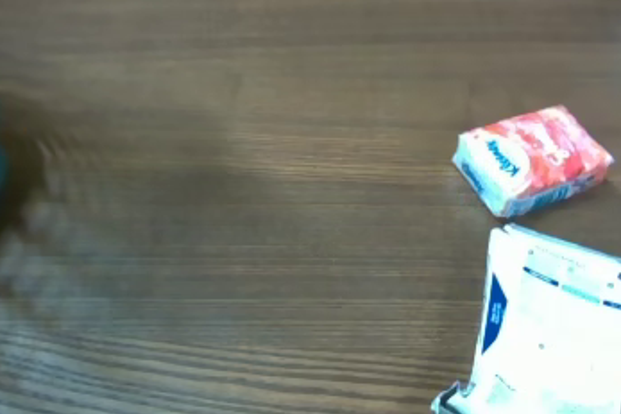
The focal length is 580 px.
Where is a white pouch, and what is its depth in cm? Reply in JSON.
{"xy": [552, 339], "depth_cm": 27.2}
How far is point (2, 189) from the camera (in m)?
0.37
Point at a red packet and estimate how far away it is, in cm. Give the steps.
Location: (534, 162)
Opposite edges: (469, 182), (590, 137)
Size in pixels = √((590 − 469)² + (182 − 137)²) = 129 px
Physical size ≈ 7.2 cm
Depth = focal length × physical size / size in pixels = 580 × 7.2 / 129 = 32.4 cm
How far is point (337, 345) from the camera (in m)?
0.30
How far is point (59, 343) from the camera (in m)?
0.31
